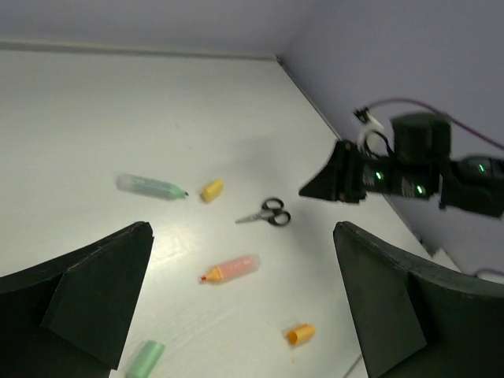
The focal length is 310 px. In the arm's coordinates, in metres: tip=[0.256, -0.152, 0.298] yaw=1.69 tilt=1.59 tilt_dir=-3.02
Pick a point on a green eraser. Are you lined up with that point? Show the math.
Green eraser: pixel (153, 350)
Spot straight below the gripper: (131, 354)
Error right in the picture ≈ 0.019 m
Error up in the picture ≈ 0.003 m
Picture right, in the arm's axes = (cos(yaw), sin(yaw)) = (cos(1.69), sin(1.69)) = (-0.119, 0.993)
Picture up, in the arm's axes = (-sin(yaw), cos(yaw)) = (-0.993, -0.119)
Move = error right × picture right + error up × picture up = 0.019 × (-0.119, 0.993) + 0.003 × (-0.993, -0.119) = (-0.005, 0.019) m
Target = tip + move = (0.256, -0.152) + (-0.005, 0.019) = (0.251, -0.133) m
Distance to move = √((-0.005)² + 0.019²) = 0.01965 m
Lined up (within 0.02 m)? 0.01965 < 0.02, so yes
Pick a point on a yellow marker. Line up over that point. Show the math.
Yellow marker: pixel (210, 192)
Spot straight below the gripper: (131, 354)
Error right in the picture ≈ 0.063 m
Error up in the picture ≈ 0.243 m
Picture right, in the arm's axes = (cos(yaw), sin(yaw)) = (cos(1.69), sin(1.69)) = (-0.119, 0.993)
Picture up, in the arm's axes = (-sin(yaw), cos(yaw)) = (-0.993, -0.119)
Move = error right × picture right + error up × picture up = 0.063 × (-0.119, 0.993) + 0.243 × (-0.993, -0.119) = (-0.249, 0.034) m
Target = tip + move = (0.256, -0.152) + (-0.249, 0.034) = (0.007, -0.118) m
Distance to move = √((-0.249)² + 0.034²) = 0.251 m
Lined up already (within 0.02 m)? 0.251 ≥ 0.02, so no
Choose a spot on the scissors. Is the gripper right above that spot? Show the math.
Scissors: pixel (272, 213)
Spot straight below the gripper: (131, 354)
Error right in the picture ≈ 0.191 m
Error up in the picture ≈ 0.257 m
Picture right, in the arm's axes = (cos(yaw), sin(yaw)) = (cos(1.69), sin(1.69)) = (-0.119, 0.993)
Picture up, in the arm's axes = (-sin(yaw), cos(yaw)) = (-0.993, -0.119)
Move = error right × picture right + error up × picture up = 0.191 × (-0.119, 0.993) + 0.257 × (-0.993, -0.119) = (-0.278, 0.159) m
Target = tip + move = (0.256, -0.152) + (-0.278, 0.159) = (-0.022, 0.007) m
Distance to move = √((-0.278)² + 0.159²) = 0.320 m
Lined up (within 0.02 m)? 0.320 ≥ 0.02, so no
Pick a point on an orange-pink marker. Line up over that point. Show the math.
Orange-pink marker: pixel (235, 268)
Spot straight below the gripper: (131, 354)
Error right in the picture ≈ 0.118 m
Error up in the picture ≈ 0.127 m
Picture right, in the arm's axes = (cos(yaw), sin(yaw)) = (cos(1.69), sin(1.69)) = (-0.119, 0.993)
Picture up, in the arm's axes = (-sin(yaw), cos(yaw)) = (-0.993, -0.119)
Move = error right × picture right + error up × picture up = 0.118 × (-0.119, 0.993) + 0.127 × (-0.993, -0.119) = (-0.140, 0.102) m
Target = tip + move = (0.256, -0.152) + (-0.140, 0.102) = (0.116, -0.050) m
Distance to move = √((-0.140)² + 0.102²) = 0.173 m
Lined up already (within 0.02 m)? 0.173 ≥ 0.02, so no
